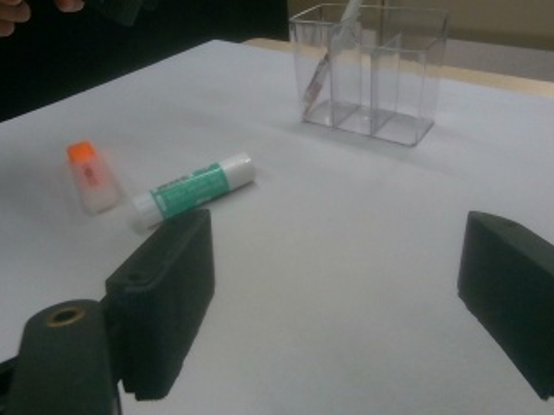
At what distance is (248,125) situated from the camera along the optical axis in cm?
40.7

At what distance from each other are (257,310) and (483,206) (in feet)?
0.589

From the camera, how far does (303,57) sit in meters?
0.351

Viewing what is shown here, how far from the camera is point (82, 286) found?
0.848ft

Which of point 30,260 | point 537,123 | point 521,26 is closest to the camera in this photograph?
point 30,260

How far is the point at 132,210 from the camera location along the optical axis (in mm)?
317

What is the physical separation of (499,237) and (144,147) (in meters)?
0.371

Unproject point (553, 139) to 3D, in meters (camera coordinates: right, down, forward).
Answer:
(0.248, -0.062, 0.320)

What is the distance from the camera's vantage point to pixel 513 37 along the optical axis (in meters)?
1.403

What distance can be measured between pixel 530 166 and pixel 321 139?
183 millimetres

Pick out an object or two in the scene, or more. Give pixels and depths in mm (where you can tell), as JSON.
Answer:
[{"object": "orange highlighter", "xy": [92, 177], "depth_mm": 344}, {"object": "clear plastic organiser", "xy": [374, 73]}]

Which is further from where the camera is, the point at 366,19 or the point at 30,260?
the point at 366,19

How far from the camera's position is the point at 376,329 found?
0.204m

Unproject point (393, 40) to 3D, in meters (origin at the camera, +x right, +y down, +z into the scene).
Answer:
(0.103, -0.147, 0.325)

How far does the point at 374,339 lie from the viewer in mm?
199

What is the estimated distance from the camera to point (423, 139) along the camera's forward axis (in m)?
0.344

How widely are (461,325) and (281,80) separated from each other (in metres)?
0.387

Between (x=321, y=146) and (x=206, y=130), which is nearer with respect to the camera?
(x=321, y=146)
